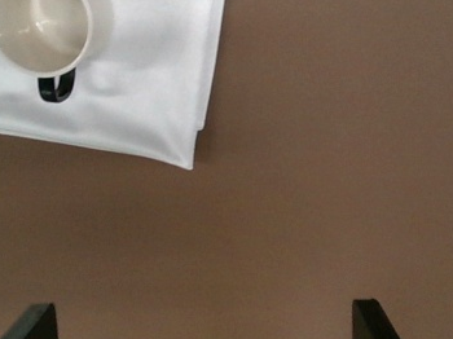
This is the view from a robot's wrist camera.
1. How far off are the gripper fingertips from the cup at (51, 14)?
Around 0.428 meters.
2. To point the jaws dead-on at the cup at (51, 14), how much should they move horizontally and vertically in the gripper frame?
Left by 0.179 meters, up by 0.132 meters.
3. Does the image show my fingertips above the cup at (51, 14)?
No.
